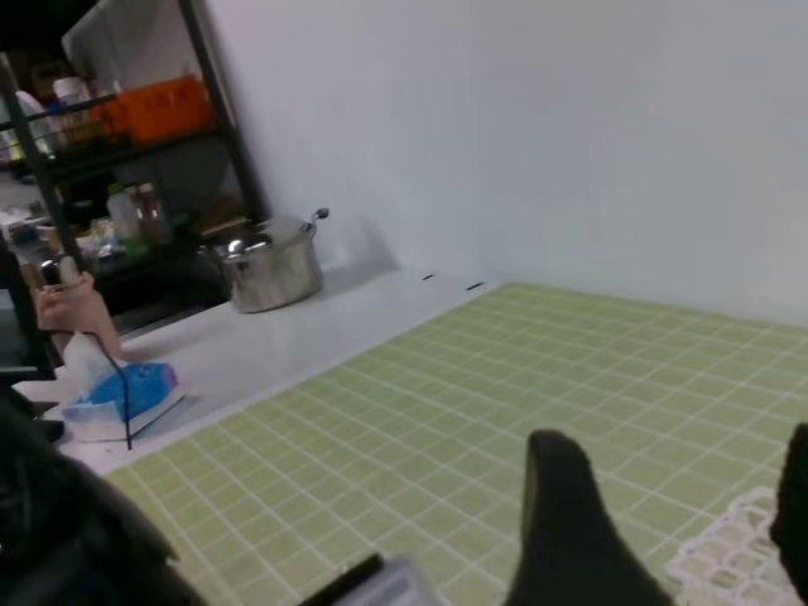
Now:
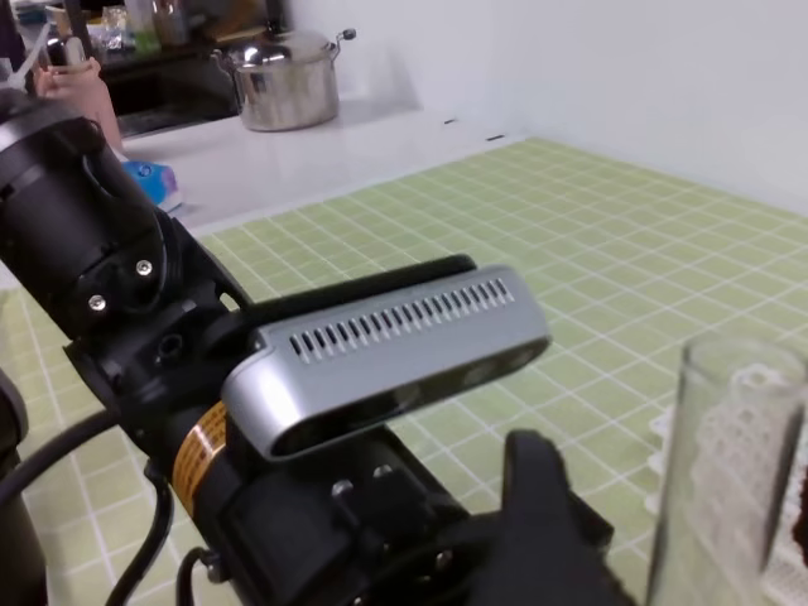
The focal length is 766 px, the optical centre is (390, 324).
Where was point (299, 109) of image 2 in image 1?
[285, 287]
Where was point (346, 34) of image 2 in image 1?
[320, 214]
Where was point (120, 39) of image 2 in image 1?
[110, 247]
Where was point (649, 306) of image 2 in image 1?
[648, 436]
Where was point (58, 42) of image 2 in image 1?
[52, 263]
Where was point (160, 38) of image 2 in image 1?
[148, 241]
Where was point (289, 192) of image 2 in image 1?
[286, 369]
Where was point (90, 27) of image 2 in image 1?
[80, 240]
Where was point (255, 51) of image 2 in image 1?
[238, 242]
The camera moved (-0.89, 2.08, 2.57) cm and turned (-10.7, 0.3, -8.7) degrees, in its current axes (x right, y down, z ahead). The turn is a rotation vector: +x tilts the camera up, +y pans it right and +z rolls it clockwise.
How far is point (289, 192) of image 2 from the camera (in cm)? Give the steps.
Same point in image 1: (286, 369)
Lens distortion: small
With the camera's turn undone = (286, 369) rotated by (10.7, -0.3, 8.7) degrees = (286, 209)
Parallax in y = 209 - 192 = 17 px
Pixels from centre = 209 - 324 = -115 px
Depth = (focal length * move down - pixels from centre * move ahead) / parallax = (766 * 2.08 - (-115) * 2.57) / 17 = (1593.28 - (-295.55)) / 17 = 1888.83 / 17 = 111.1 cm
